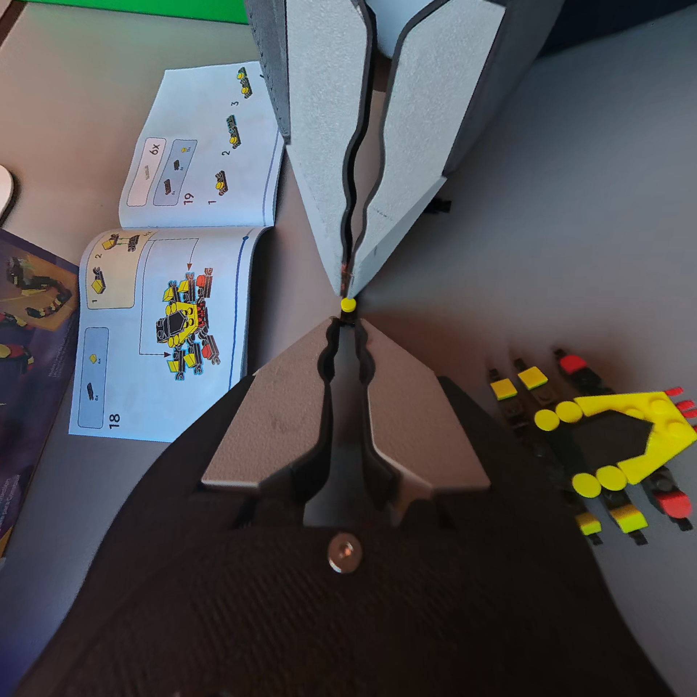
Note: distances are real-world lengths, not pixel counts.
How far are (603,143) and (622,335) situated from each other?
0.361 feet

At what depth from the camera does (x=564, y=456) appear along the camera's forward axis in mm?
108

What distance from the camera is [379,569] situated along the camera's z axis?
48 millimetres

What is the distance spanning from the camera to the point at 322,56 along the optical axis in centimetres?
9.0

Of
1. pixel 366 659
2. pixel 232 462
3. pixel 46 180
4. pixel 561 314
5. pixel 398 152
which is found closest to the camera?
pixel 366 659

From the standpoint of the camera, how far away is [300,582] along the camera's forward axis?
46 mm

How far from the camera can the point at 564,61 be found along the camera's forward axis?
17.6 centimetres

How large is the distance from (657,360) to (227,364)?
0.201m

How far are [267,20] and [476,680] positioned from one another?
15.5 cm

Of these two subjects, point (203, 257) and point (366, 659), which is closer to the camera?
point (366, 659)

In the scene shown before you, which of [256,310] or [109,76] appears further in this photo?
[109,76]

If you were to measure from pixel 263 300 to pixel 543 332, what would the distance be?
0.146 meters

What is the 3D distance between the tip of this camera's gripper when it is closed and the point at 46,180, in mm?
245

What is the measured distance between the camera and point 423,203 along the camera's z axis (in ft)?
0.361

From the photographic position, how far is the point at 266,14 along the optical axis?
87mm

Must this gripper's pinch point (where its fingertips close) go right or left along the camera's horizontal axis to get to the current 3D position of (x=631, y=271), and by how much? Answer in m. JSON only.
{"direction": "right", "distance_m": 0.139}

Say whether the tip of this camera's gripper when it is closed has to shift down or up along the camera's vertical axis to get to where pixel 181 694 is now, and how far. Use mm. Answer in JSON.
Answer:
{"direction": "down", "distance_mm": 58}

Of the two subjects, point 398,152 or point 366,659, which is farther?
point 398,152

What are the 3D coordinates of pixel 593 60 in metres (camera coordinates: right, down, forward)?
(0.146, -0.172, 0.174)

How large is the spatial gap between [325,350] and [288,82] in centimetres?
8.9

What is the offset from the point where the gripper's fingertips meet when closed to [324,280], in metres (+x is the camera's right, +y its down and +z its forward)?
(-0.013, -0.023, 0.011)

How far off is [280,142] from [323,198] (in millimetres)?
109

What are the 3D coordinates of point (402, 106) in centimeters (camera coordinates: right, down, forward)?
(1.7, -7.7, 9.4)

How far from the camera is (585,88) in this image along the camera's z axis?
6.70 inches

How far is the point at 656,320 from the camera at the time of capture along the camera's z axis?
0.137 meters

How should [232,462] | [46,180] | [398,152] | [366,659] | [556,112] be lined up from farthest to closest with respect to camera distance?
[46,180]
[556,112]
[398,152]
[232,462]
[366,659]

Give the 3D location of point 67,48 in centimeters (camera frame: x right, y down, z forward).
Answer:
(-23.0, -24.6, 24.0)
